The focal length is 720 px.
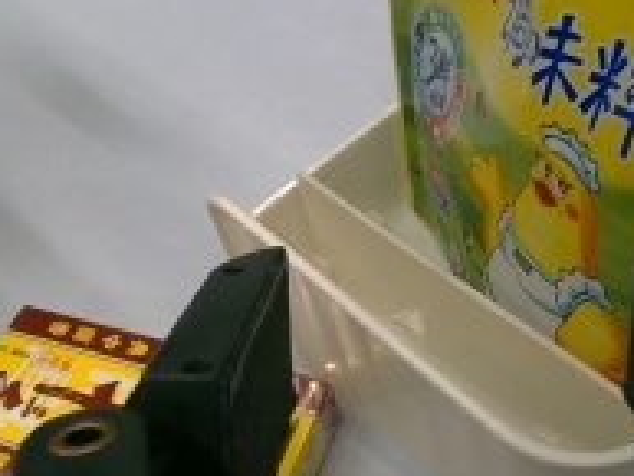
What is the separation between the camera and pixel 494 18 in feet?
0.567

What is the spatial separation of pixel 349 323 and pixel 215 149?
0.648 ft

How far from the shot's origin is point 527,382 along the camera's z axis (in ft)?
0.632

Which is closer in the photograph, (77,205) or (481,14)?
(481,14)

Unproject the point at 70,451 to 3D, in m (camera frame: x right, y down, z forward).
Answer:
(-0.022, 0.019, 0.067)

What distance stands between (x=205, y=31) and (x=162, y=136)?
0.288 ft

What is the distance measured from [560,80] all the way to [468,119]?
0.051 m

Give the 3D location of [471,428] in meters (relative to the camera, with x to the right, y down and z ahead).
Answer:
(0.032, 0.039, 0.145)

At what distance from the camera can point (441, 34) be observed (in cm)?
20.6

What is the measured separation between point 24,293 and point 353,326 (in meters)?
0.189

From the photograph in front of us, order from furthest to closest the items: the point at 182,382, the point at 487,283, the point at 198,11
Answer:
1. the point at 198,11
2. the point at 487,283
3. the point at 182,382

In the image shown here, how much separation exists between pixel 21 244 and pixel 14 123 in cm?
8.9

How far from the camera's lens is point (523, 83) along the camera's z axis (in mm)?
154

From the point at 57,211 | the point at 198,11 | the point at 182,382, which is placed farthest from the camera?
the point at 198,11

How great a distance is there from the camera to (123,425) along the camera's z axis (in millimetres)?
69

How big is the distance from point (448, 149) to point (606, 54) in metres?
0.082

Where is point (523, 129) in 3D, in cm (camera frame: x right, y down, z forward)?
(4.7, -2.5, 15.8)

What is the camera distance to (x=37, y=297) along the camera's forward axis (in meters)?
0.302

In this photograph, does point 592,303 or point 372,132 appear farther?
point 372,132

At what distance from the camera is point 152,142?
1.164 ft

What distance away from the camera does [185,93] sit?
377mm

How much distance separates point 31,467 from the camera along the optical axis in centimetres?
6.5
